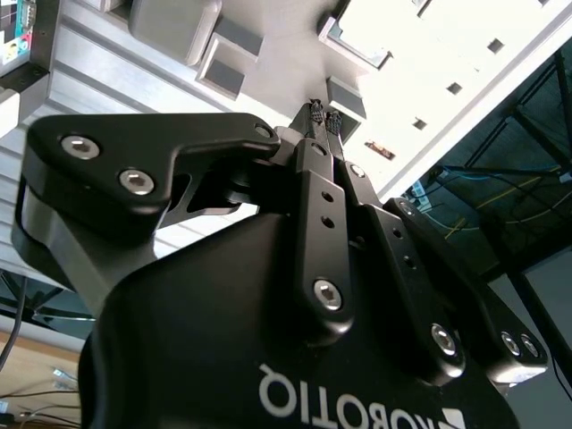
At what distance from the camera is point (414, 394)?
7.2 centimetres

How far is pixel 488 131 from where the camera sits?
1.231 meters

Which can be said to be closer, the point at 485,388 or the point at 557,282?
the point at 485,388

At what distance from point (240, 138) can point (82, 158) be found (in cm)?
4.7

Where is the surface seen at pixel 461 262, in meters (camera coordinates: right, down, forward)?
(0.057, 0.016, 0.113)

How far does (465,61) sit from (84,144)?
0.300 m

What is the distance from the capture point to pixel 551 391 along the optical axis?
3.595ft

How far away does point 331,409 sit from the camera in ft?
0.202

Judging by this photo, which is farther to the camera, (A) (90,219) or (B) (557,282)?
(B) (557,282)

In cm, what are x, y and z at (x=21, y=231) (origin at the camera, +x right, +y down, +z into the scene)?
(-6.4, 0.4, 8.6)

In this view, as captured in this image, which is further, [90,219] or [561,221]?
[561,221]

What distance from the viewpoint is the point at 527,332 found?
0.099m

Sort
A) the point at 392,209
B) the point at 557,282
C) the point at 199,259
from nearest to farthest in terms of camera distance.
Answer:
1. the point at 199,259
2. the point at 392,209
3. the point at 557,282

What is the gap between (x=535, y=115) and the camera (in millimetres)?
1195

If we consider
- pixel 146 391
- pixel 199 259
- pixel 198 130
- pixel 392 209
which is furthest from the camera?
pixel 392 209

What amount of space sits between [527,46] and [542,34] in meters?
0.011

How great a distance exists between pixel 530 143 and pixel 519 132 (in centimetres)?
7.5

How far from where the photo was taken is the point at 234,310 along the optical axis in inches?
2.63

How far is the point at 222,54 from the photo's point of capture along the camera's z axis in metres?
0.280

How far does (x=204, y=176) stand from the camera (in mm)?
111

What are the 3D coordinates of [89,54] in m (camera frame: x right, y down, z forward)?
(-0.162, -0.132, 0.293)

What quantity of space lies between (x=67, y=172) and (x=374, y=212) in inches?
3.14

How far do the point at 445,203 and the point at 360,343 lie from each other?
4.978 ft
